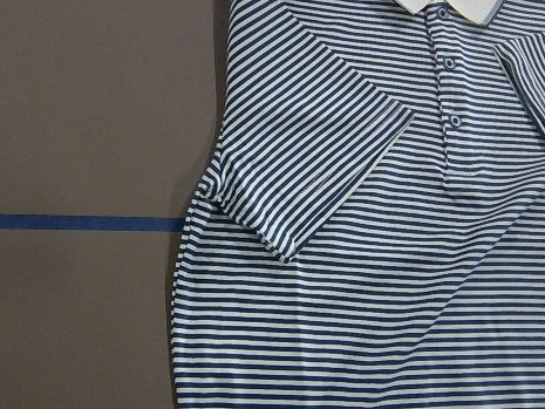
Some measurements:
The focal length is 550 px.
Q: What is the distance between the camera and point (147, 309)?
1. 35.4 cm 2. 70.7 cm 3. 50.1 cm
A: 1. 35.4 cm
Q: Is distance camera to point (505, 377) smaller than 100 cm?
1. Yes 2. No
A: 1. Yes
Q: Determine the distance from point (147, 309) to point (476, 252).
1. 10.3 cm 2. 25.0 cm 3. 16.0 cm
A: 2. 25.0 cm
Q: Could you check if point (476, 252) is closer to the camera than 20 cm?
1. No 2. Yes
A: 1. No
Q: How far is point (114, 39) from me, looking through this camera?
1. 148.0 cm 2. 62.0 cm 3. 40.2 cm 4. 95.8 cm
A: 3. 40.2 cm
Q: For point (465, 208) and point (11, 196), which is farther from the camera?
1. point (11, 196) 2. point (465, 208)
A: 2. point (465, 208)
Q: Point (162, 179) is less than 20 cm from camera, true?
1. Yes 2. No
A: 2. No
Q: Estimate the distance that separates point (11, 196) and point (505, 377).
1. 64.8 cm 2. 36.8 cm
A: 2. 36.8 cm
